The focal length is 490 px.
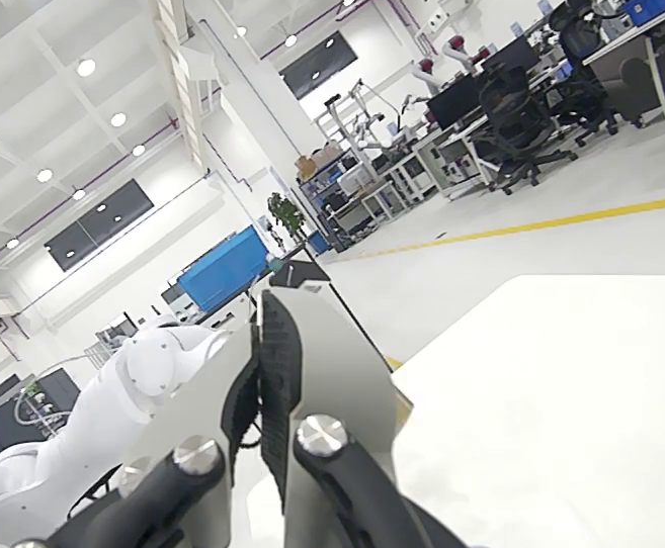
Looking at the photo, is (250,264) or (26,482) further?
(250,264)

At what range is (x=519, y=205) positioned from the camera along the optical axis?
4232mm

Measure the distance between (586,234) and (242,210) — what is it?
16.005ft

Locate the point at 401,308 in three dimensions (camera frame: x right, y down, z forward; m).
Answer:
(0.539, 0.254, 3.795)

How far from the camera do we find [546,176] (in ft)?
15.079

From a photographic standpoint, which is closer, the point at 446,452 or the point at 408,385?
the point at 446,452

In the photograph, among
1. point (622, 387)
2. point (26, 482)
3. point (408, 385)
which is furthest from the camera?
point (408, 385)

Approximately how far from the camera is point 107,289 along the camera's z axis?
6284 mm

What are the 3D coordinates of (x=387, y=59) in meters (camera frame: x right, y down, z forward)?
(0.833, -3.223, 7.737)

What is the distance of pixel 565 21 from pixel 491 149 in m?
1.234

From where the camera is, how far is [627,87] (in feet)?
12.630

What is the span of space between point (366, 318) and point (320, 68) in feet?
15.897

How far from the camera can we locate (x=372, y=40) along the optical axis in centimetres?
770.3

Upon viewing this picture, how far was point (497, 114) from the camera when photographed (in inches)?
186.61

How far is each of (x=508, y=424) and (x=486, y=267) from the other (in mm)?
2991

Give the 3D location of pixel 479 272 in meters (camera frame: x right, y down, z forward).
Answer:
(0.980, -0.013, 3.441)

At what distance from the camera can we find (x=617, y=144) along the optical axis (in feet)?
13.260

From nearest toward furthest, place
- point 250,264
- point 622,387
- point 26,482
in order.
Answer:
point 622,387, point 26,482, point 250,264

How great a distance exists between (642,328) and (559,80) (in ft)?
16.509

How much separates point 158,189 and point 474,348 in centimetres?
669.8

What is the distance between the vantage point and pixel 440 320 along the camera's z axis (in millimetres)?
3061

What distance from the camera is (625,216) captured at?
273.5 centimetres

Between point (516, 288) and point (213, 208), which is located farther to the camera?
point (213, 208)
